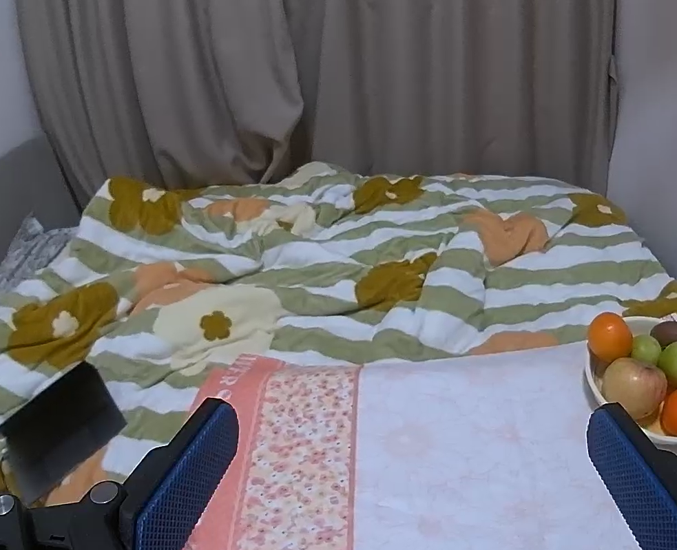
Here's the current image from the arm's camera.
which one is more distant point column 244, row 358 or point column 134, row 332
point column 134, row 332

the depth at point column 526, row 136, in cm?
140.1

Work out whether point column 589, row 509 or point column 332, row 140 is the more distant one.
point column 332, row 140

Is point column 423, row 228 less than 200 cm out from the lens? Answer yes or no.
yes

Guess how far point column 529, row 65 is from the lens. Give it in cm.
123.7

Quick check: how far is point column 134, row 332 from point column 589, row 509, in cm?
86.9

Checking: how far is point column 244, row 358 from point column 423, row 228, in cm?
66.8

